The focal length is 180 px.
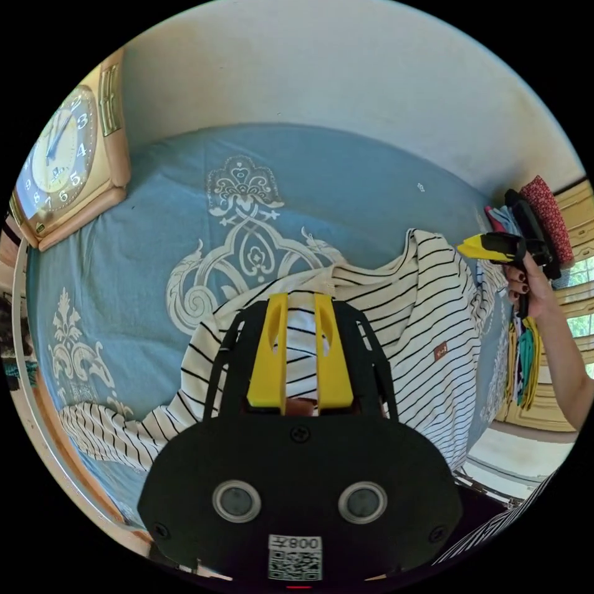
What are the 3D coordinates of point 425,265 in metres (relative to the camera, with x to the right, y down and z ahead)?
(0.263, -0.067, 0.298)

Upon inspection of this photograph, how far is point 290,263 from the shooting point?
262 millimetres

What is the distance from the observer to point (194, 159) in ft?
0.825

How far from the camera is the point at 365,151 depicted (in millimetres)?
340

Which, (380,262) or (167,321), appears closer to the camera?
(167,321)

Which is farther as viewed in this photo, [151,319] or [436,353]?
[436,353]

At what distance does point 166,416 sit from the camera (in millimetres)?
185

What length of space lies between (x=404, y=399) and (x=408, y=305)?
182 millimetres

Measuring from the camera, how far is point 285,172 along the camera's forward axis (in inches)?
11.12

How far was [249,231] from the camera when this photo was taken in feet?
0.839

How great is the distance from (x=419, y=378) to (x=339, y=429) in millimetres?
339

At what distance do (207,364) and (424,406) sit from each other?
0.416m

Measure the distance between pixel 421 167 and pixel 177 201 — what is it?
2.259 ft

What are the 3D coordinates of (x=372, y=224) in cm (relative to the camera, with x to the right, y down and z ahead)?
(14.4, -14.1, 30.1)

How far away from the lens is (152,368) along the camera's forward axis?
20.0 cm

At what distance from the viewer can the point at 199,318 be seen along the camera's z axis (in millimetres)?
225

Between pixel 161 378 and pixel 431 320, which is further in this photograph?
pixel 431 320

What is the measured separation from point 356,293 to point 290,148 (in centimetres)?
33.3

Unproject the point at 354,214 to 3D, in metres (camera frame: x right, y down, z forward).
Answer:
(0.106, -0.155, 0.296)

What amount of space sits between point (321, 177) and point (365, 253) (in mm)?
174

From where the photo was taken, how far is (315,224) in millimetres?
277
